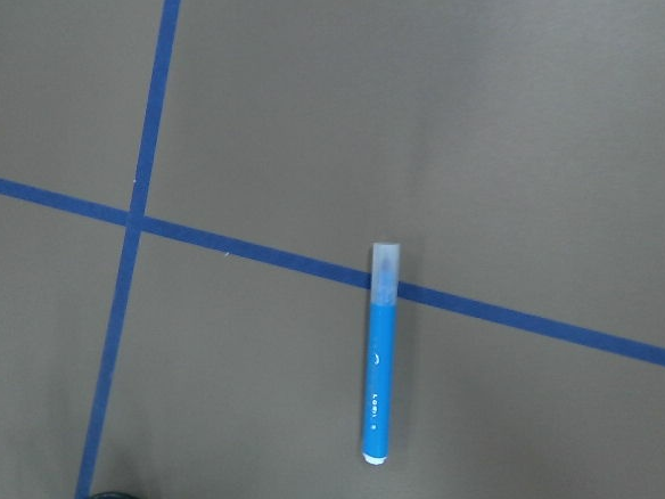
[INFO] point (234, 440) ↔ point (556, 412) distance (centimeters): 20.0
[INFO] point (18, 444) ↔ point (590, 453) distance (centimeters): 37.2
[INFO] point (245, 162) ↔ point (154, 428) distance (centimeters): 18.5
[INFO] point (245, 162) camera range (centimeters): 31.6
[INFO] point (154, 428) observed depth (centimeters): 34.7
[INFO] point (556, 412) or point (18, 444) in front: point (556, 412)
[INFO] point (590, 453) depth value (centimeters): 31.2
